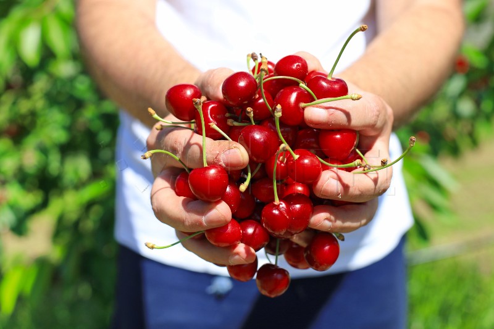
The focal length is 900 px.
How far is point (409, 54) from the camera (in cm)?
81.9
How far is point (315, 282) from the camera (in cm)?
89.5
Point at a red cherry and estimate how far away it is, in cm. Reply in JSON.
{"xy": [259, 142], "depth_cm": 61.7}
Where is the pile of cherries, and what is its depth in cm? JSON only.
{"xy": [270, 162], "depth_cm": 63.5}
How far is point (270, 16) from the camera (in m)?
0.87
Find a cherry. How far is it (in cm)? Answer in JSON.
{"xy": [327, 87], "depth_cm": 63.6}
